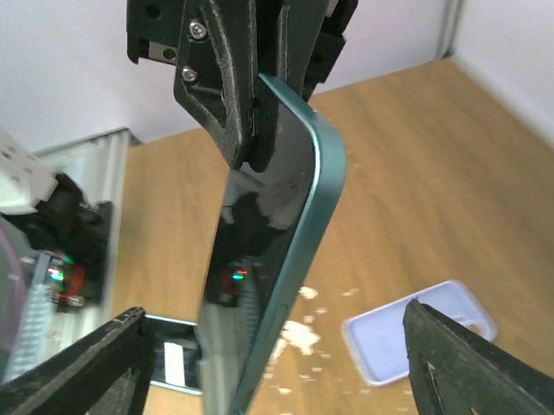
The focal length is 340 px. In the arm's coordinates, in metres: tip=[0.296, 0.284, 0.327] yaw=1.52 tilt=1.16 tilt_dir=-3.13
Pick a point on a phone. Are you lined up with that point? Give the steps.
Phone: pixel (278, 207)
Where the gripper would land if lowered vertically: (280, 325)
Gap right in the image: about 0.004 m
Gap up in the image: about 0.021 m
Image right, in the arm's axes = (cos(yaw), sin(yaw)) = (cos(1.52), sin(1.52)) = (0.051, 0.999)
Image up, in the arm's axes = (-sin(yaw), cos(yaw)) = (-0.999, 0.051)
Move = gap right * image right + gap up * image up = 0.004 * (0.051, 0.999) + 0.021 * (-0.999, 0.051) = (-0.021, 0.005) m
Goal = tip + move = (0.296, 0.284) + (-0.021, 0.005) = (0.275, 0.289) m
Length of the move = sqrt((-0.021)^2 + 0.005^2) = 0.022 m
Lined up (within 0.02 m)? 0.022 >= 0.02, so no
